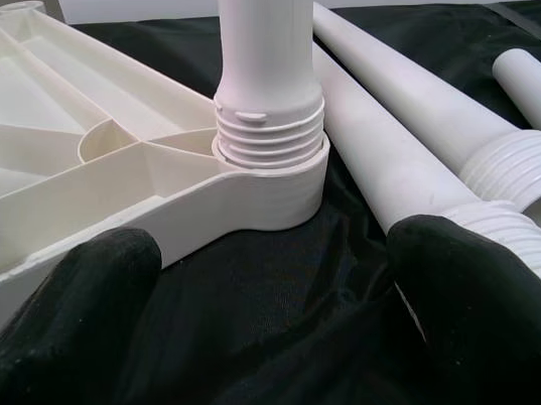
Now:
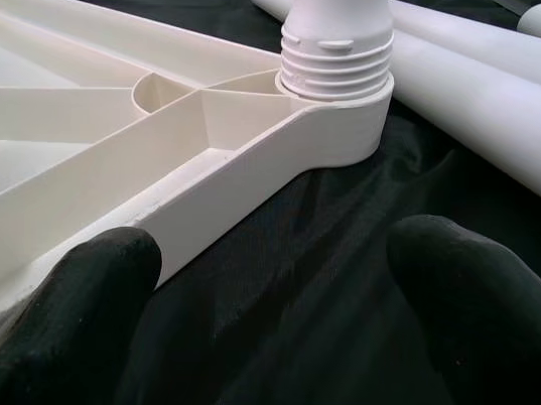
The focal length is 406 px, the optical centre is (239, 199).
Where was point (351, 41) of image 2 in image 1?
[263, 115]
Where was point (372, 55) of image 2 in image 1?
[290, 129]
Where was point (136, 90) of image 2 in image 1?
[88, 136]
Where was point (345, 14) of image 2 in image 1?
[256, 89]
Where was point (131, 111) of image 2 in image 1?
[85, 154]
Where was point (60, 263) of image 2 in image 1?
on the gripper
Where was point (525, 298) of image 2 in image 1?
on the gripper
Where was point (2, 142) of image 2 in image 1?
out of view
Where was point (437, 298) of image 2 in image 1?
on the gripper
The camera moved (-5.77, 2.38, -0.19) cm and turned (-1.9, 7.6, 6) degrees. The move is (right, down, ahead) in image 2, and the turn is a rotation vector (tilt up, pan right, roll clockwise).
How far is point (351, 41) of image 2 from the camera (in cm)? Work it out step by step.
In image 1: (263, 115)
Lens distortion: small
Corrected for the turn = (263, 115) rotated by (1.9, -7.6, -6) degrees = (199, 101)
Disparity in x = 199 - 351 = -152 px
Pixels from centre = 199 - 239 = -40 px
Depth = (focal length × move right - pixels from centre × move ahead) / disparity = (406 × (-5.77) - (-40) × (-0.19)) / (-152) = (-2342.62 - 7.6) / (-152) = -2350.22 / (-152) = 15.5 cm
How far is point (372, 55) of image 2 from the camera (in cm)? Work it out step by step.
In image 1: (290, 129)
Lens distortion: small
Corrected for the turn = (290, 129) rotated by (1.9, -7.6, -6) degrees = (228, 113)
Disparity in x = 228 - 372 = -144 px
Pixels from centre = 228 - 239 = -11 px
Depth = (focal length × move right - pixels from centre × move ahead) / disparity = (406 × (-5.77) - (-11) × (-0.19)) / (-144) = (-2342.62 - 2.09) / (-144) = -2344.71 / (-144) = 16.3 cm
